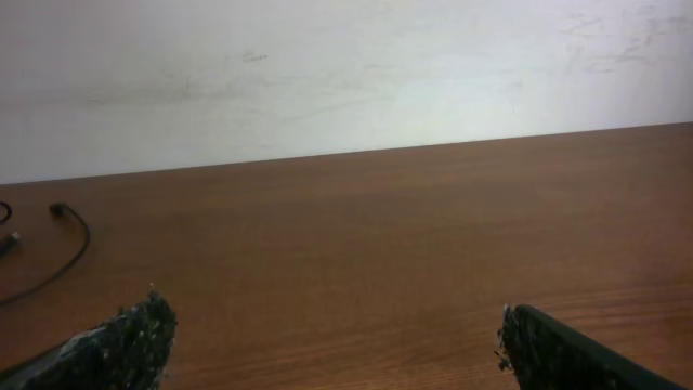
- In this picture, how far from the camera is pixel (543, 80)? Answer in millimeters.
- 617 millimeters.
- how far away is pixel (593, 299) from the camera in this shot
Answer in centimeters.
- 31.6 centimeters.
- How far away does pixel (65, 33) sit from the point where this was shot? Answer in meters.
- 0.492 meters.
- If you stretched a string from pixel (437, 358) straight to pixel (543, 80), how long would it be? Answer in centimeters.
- 55.1 centimeters.
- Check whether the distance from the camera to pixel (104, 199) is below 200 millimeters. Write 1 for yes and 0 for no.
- 0
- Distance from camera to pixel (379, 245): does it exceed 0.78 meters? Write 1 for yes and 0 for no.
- 0
